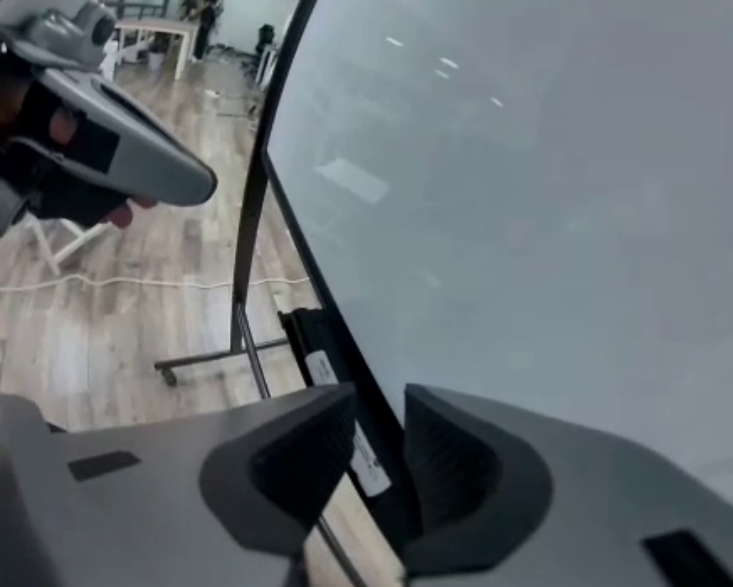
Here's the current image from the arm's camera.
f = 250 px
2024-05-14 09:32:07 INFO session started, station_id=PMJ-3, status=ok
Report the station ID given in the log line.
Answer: The station ID is PMJ-3.
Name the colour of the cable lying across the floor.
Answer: The cable is white.
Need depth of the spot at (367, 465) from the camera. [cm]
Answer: 16.5 cm.
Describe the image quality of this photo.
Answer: The photo is somewhat soft and low in detail, with a few bright light reflections on the board.
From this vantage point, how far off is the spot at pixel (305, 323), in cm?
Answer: 21.0 cm.
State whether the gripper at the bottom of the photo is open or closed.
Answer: The gripper is slightly open, with a narrow gap between its jaws.
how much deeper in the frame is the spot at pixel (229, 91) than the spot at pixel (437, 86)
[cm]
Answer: 261.7 cm.
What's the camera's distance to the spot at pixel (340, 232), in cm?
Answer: 20.4 cm.
